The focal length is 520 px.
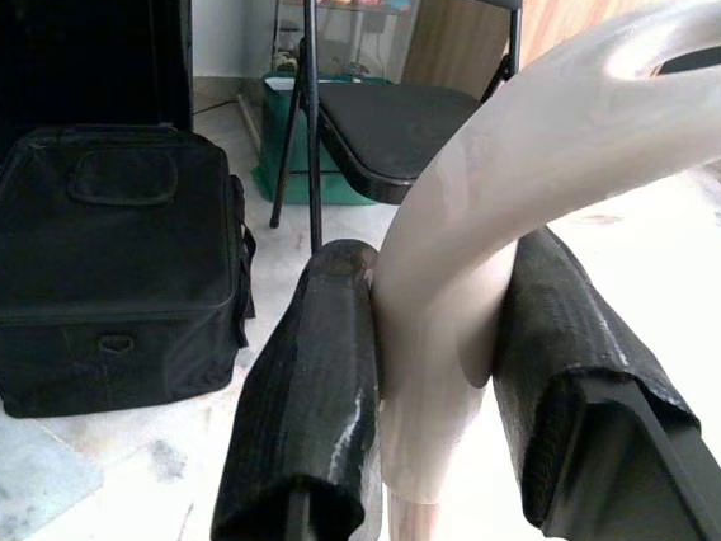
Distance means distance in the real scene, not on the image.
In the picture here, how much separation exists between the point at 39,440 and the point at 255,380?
3.014ft

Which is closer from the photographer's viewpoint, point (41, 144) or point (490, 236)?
point (490, 236)

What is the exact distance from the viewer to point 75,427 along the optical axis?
2.702 feet

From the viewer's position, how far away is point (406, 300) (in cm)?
7.0

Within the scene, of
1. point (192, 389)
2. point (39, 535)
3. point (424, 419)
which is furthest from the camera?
point (192, 389)

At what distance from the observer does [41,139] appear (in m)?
0.963

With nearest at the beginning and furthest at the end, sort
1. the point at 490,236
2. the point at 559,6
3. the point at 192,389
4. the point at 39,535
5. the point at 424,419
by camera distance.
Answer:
1. the point at 490,236
2. the point at 424,419
3. the point at 39,535
4. the point at 192,389
5. the point at 559,6

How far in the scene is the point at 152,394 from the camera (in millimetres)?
845

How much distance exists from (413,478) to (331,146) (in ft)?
2.660

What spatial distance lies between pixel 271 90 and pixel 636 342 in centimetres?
127.4

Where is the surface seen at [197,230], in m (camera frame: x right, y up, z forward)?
(-0.272, 0.068, 0.852)

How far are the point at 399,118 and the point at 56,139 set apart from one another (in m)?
0.657

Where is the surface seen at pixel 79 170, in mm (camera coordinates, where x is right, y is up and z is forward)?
(-508, 181, 923)

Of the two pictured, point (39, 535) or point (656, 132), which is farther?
point (39, 535)

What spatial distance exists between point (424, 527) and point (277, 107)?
3.919ft

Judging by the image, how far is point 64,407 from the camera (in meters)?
0.819

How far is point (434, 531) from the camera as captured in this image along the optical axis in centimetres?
12.0

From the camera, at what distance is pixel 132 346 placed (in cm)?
75.5

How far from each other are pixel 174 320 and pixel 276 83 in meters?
0.740

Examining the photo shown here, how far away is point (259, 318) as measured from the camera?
3.412 ft

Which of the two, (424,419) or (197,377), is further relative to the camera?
(197,377)

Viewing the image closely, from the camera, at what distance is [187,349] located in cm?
79.8

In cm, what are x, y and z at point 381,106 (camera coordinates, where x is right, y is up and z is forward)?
(4.0, 30.9, 94.5)
